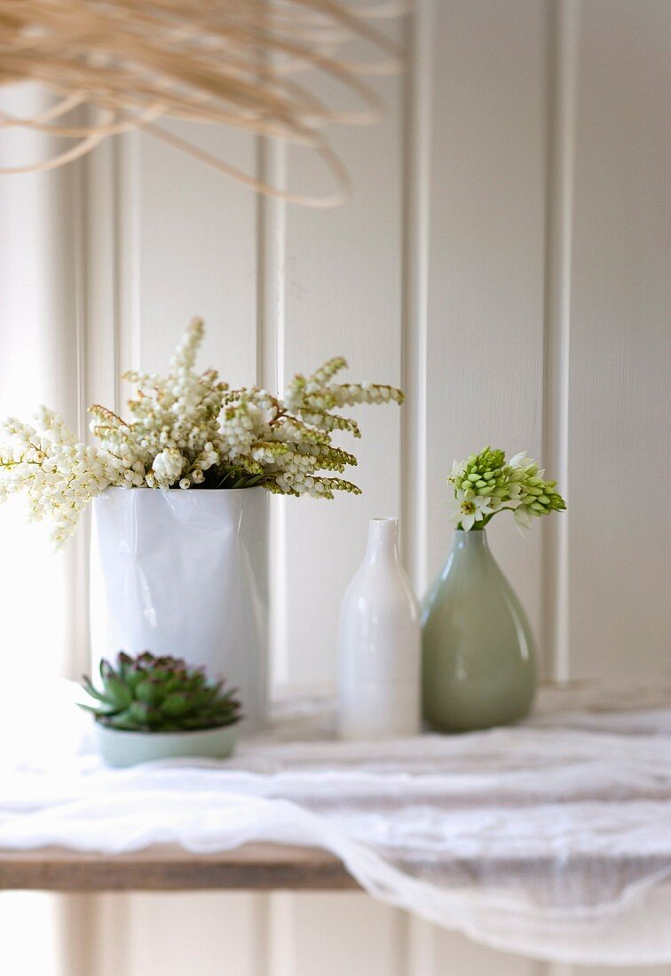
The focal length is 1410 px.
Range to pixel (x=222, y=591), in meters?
approximately 1.030 m

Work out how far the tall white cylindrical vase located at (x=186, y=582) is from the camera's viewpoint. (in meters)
approximately 1.027 m

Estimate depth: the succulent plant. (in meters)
approximately 0.952 m

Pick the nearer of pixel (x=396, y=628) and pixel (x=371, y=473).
pixel (x=396, y=628)

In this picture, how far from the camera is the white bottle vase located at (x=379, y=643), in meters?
approximately 1.017 m

